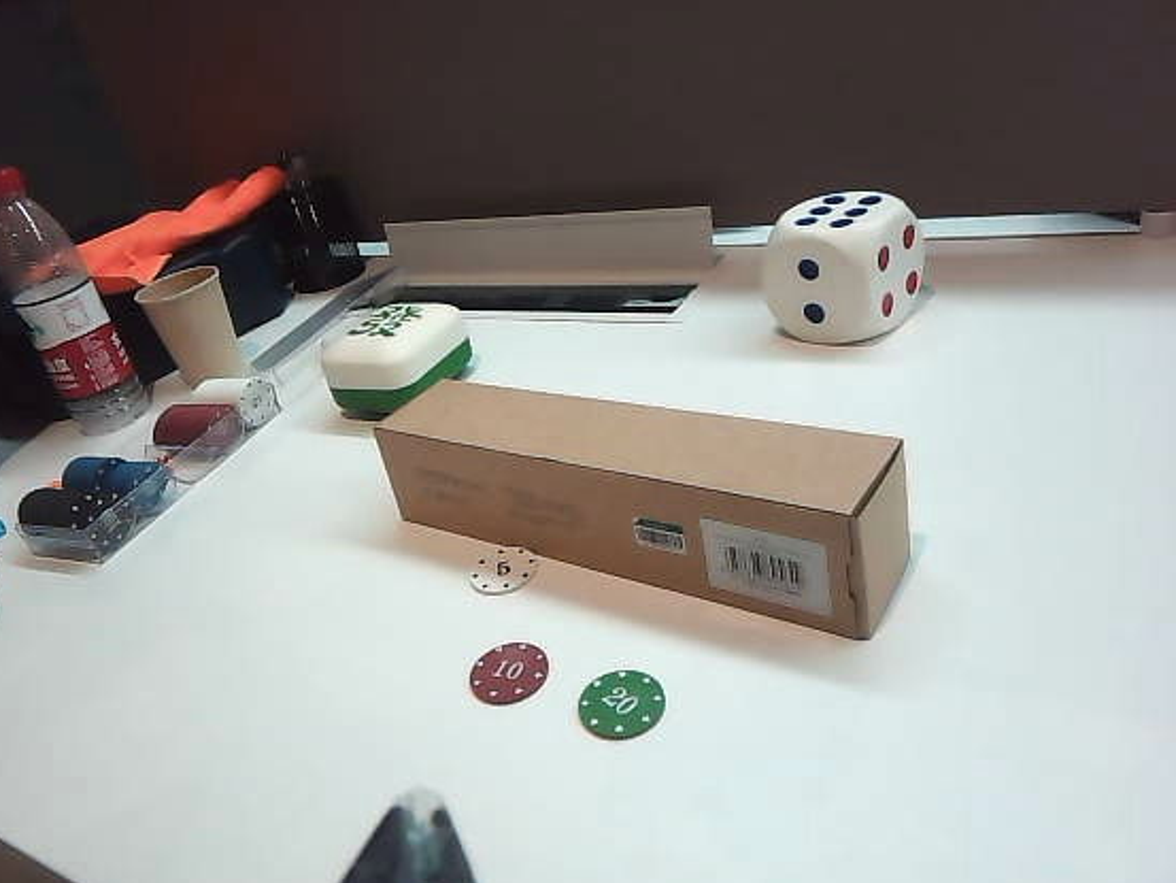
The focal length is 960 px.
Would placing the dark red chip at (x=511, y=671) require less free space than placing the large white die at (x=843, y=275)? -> yes
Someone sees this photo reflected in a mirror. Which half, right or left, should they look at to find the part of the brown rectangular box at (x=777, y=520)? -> left
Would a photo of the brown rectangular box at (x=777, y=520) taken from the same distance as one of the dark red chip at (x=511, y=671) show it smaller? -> no
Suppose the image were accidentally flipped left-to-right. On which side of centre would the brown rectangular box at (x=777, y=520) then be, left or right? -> left
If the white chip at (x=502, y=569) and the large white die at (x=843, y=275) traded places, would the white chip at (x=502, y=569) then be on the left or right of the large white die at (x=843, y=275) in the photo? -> right
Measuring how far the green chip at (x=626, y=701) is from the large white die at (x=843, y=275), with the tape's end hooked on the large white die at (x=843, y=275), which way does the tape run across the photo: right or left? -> left
